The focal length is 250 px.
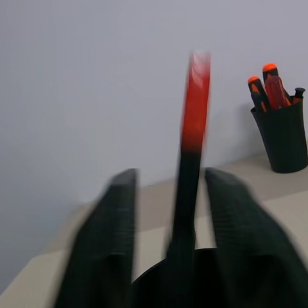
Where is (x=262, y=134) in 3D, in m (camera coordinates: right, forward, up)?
(0.199, 0.468, 0.036)

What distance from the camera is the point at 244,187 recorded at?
0.084 m

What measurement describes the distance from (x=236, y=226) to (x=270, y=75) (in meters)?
0.436

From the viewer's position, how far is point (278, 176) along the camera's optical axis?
460 millimetres

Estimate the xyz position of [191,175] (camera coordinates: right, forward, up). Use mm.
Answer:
(13, 91, -8)

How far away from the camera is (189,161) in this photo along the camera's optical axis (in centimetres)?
9.2

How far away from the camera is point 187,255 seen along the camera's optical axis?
0.091 m

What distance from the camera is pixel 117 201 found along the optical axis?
7.9 cm

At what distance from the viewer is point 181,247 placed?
92mm

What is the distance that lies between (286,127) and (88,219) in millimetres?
446

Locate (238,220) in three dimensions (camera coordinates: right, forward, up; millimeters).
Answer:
(23, 69, -18)

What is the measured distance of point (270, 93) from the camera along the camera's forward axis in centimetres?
43.3

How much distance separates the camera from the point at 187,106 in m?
0.098

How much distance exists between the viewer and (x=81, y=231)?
0.229ft

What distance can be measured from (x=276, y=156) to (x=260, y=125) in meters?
0.061
